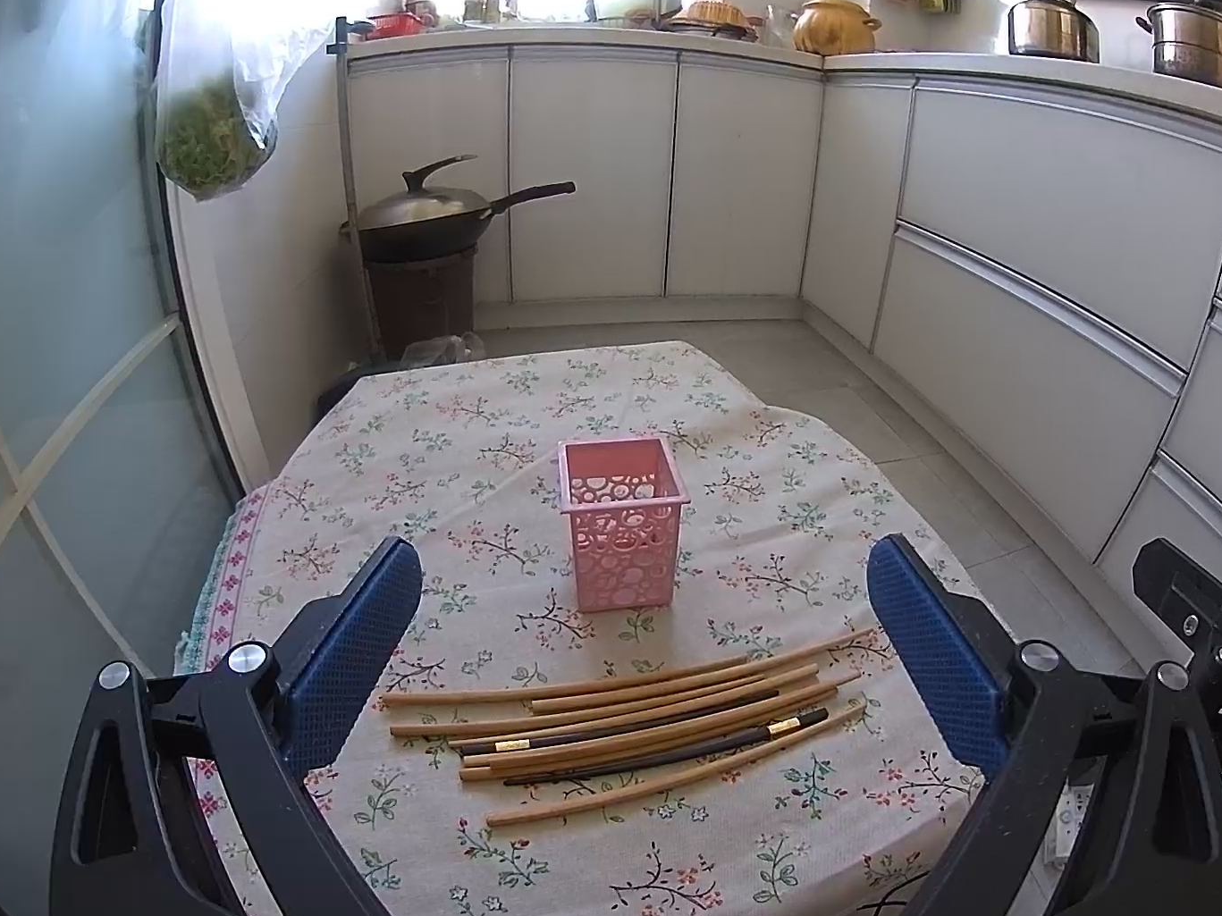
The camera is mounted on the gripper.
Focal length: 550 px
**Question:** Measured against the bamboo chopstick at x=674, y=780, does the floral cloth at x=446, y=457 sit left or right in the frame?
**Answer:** Left.

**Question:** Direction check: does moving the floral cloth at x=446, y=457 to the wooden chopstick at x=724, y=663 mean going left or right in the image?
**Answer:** Right.

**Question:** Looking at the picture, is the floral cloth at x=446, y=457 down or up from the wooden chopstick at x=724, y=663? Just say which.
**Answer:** Up.

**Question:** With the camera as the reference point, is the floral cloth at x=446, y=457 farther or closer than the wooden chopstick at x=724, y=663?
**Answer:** Farther.

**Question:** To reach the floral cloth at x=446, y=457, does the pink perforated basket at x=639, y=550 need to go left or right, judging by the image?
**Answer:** Left.

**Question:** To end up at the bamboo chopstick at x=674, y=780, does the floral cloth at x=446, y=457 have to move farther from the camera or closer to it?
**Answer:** Closer.

